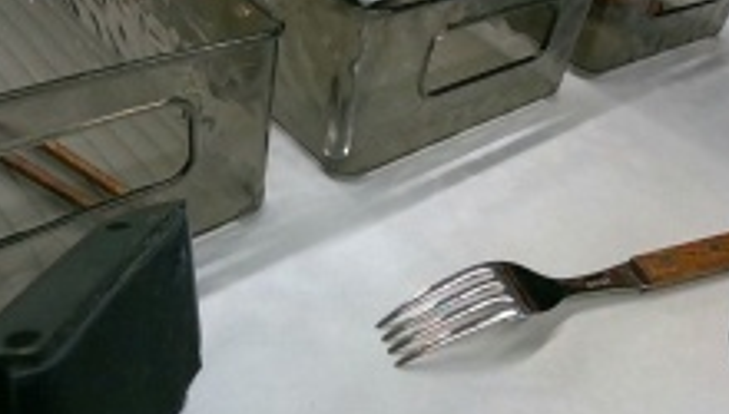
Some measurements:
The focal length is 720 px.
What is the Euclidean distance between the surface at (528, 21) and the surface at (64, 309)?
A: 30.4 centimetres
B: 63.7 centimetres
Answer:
A
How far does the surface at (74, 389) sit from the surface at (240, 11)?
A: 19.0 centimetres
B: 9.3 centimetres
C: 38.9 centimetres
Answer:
A
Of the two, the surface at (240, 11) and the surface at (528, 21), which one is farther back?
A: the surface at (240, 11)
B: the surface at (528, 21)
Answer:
B
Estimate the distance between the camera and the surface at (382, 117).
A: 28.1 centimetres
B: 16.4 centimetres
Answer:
A
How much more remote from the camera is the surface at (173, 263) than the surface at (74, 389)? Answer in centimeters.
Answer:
2.5 centimetres.
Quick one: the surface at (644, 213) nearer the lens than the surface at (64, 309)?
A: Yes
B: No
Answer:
B
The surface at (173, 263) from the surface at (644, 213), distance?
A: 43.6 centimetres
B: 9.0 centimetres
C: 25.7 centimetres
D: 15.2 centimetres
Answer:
C
